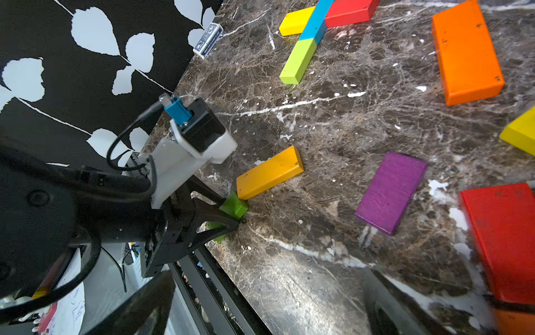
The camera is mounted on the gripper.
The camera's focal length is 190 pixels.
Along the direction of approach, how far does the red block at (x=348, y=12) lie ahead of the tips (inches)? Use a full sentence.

The fingertips would draw level with the red block at (x=348, y=12) after a forward move of 9.5 in.

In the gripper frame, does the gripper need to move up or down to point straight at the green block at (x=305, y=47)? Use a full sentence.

For pointing at the green block at (x=305, y=47), the required vertical shift in gripper coordinates is up.

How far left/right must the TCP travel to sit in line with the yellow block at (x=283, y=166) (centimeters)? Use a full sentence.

The left/right displacement of the yellow block at (x=283, y=166) relative to the tool tip is 2.0 cm to the right.

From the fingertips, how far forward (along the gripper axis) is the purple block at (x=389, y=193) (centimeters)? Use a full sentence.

The forward distance from the fingertips along the gripper's pointing direction to the purple block at (x=389, y=193) is 6.4 cm.

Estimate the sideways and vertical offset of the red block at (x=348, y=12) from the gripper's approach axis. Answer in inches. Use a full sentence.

The in-plane displacement from the gripper axis to the red block at (x=348, y=12) amounts to 4.1 in to the right and 6.0 in up.

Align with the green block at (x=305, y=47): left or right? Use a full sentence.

The lateral correction needed for the green block at (x=305, y=47) is to the right.

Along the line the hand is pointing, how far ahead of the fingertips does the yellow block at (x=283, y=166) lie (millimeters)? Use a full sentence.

The remaining forward travel before the fingers are even with the yellow block at (x=283, y=166) is 135 mm.

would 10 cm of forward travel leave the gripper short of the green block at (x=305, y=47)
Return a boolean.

true

